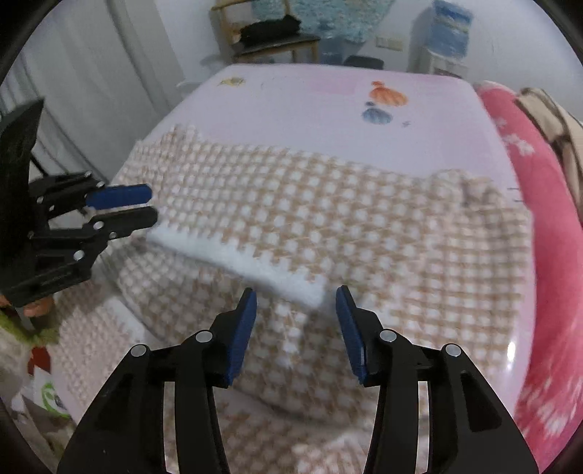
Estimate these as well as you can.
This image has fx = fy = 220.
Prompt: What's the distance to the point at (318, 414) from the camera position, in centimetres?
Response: Maybe 9.9 centimetres.

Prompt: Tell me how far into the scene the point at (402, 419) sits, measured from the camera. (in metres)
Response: It's 0.039 metres away.

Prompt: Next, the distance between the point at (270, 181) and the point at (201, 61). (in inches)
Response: It's about 62.9 inches.

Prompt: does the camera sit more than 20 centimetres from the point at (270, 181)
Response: No.

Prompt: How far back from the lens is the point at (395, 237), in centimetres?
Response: Approximately 13.2 centimetres.

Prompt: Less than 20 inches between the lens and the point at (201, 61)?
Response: No.

